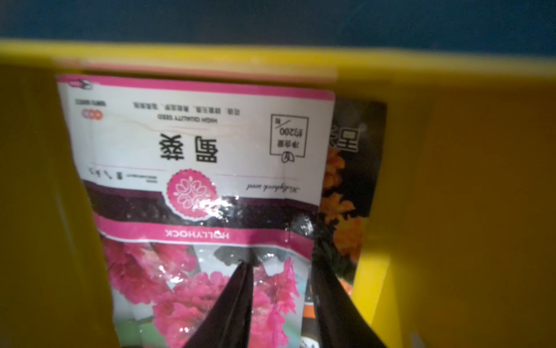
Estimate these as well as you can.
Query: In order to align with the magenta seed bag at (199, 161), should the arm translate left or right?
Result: left
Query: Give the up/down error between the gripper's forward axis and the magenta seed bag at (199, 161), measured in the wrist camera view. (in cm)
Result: up by 5.5 cm
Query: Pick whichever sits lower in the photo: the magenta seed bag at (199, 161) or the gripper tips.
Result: the gripper tips
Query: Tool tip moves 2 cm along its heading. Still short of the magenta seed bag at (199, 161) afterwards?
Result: no
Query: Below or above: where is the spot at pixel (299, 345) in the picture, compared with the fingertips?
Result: below
